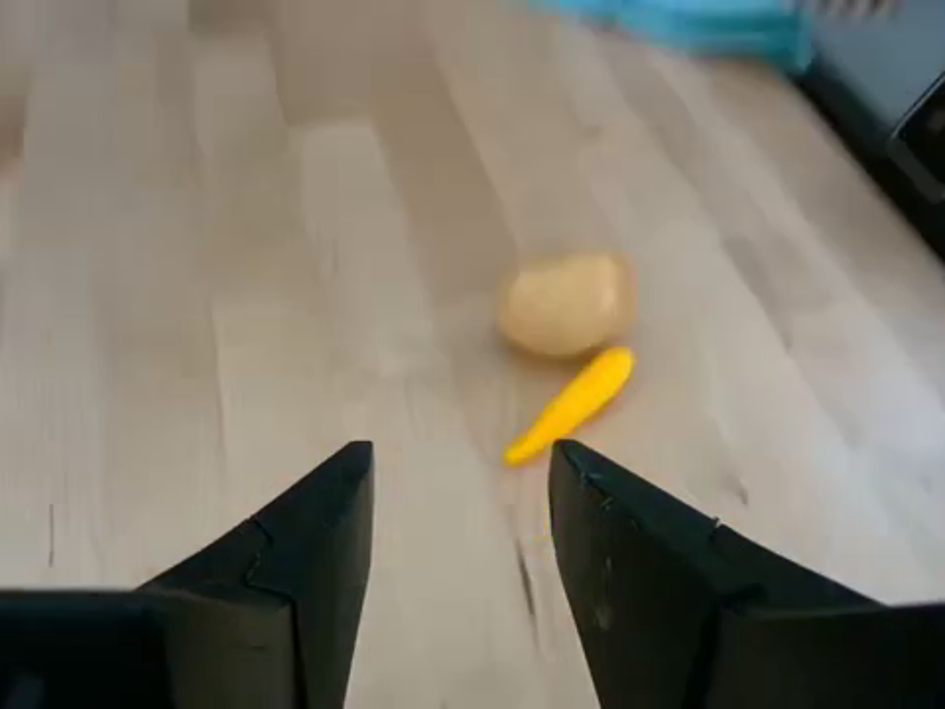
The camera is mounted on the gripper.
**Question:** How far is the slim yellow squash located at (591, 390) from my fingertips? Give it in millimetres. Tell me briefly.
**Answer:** roughly 146 millimetres

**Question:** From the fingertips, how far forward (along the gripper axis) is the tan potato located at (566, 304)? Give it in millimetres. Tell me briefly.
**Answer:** 138 millimetres in the pointing direction.

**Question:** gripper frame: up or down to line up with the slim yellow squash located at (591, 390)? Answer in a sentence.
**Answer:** Move down.

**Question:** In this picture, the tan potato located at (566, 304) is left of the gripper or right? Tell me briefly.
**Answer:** Should be right.

